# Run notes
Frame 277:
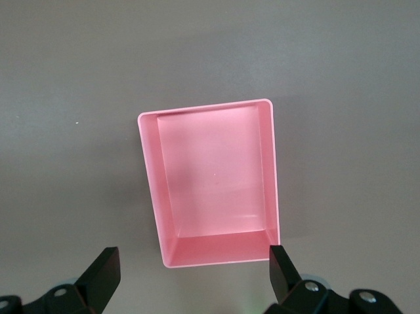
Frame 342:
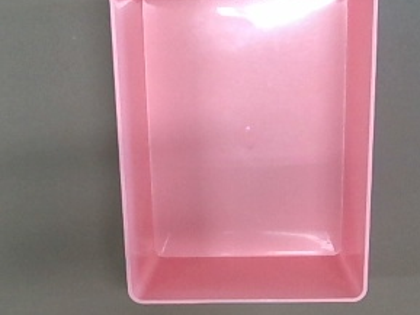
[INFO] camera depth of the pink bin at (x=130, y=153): 57.0 cm.
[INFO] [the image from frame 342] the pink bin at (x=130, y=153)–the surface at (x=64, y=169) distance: 12.0 cm.
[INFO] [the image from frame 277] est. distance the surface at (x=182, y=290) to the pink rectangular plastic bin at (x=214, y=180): 31.4 cm.
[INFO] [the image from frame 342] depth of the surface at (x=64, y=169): 65.3 cm.
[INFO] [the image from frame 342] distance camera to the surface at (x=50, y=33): 62.2 cm.
